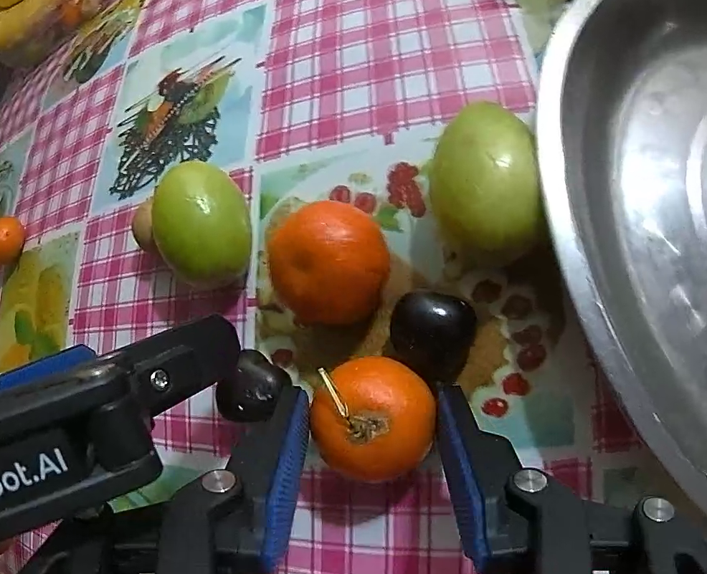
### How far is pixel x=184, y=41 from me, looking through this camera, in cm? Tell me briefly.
Seen from the camera, pixel x=184, y=41 lies at a depth of 23.7 cm.

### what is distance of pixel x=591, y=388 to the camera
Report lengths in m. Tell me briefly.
Pixel x=591, y=388 sits 0.122 m from the camera.

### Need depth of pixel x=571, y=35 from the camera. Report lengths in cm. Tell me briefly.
Pixel x=571, y=35 appears at a camera distance of 11.6 cm.

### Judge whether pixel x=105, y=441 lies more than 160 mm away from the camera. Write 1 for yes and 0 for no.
0

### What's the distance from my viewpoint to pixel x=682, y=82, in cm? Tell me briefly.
From where the picture was taken, pixel x=682, y=82 is about 12.7 cm away.

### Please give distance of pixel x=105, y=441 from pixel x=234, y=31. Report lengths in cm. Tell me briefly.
A straight line from pixel x=105, y=441 to pixel x=234, y=31 would be 23.8 cm long.

